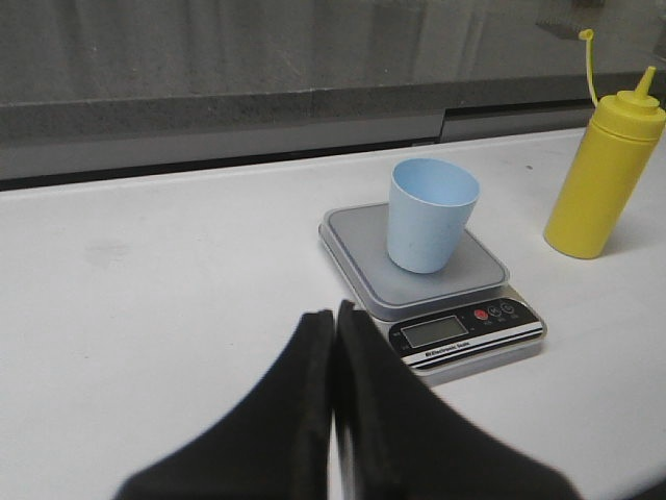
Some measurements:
[request] Where along the depth axis is the spot at pixel <108, 366>, counting from the camera?
A) 31.7 inches
B) 15.3 inches
[reply] B)
[request] How much more distant from the viewpoint is the spot at pixel <534, 220> than the spot at pixel <390, 434>?
A) 21.4 inches
B) 34.6 inches
[reply] A)
[request] Could you estimate how much farther the spot at pixel <149, 180> is from the camera than the spot at pixel <42, 341>?
A) 15.5 inches
B) 7.6 inches
[reply] B)
